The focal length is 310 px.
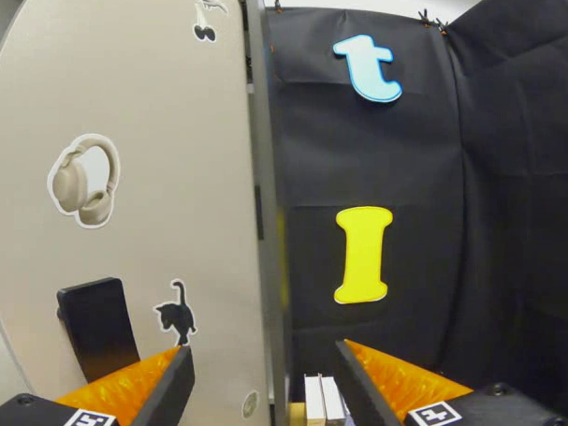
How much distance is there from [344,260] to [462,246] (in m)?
0.373

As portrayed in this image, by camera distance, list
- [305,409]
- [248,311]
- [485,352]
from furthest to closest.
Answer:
[485,352]
[305,409]
[248,311]

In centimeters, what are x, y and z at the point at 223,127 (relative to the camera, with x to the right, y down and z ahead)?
(-5.1, -8.3, 24.1)

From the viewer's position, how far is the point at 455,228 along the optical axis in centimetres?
76.7

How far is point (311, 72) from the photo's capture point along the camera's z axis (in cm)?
74.6

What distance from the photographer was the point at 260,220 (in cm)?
29.1

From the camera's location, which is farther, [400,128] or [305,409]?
[400,128]

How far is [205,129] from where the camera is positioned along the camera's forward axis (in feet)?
0.711

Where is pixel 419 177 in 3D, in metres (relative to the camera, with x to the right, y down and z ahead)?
(0.378, -0.110, 0.762)

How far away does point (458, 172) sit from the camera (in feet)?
2.503

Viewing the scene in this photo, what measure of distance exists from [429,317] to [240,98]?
2.814 feet

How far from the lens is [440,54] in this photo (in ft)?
2.490

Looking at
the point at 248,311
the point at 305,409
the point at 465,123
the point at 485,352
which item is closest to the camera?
the point at 248,311

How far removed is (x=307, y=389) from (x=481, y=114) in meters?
0.883

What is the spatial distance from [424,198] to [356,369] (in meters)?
0.758

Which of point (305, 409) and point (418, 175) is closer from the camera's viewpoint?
point (305, 409)

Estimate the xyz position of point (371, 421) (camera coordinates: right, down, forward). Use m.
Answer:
(0.033, 0.083, 0.078)

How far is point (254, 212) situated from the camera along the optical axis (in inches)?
11.21

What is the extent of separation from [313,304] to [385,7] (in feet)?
3.801

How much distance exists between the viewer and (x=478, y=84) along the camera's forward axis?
65.8cm

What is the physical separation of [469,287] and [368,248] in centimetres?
35.4

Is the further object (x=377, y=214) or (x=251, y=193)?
(x=377, y=214)

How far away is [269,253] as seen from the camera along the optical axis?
0.957 feet
